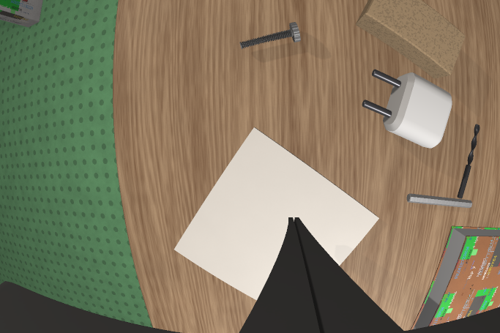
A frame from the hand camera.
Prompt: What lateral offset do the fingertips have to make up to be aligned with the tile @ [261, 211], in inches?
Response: Left by 0.7 inches

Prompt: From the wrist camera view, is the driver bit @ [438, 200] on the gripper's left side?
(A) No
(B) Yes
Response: A

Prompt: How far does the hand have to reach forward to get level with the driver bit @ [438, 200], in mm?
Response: 18 millimeters

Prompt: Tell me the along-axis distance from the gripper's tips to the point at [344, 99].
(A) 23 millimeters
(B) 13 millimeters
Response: A

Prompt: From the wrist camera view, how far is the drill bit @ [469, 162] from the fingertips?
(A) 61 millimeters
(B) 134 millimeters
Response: B

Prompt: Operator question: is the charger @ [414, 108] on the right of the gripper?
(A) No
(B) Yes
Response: B

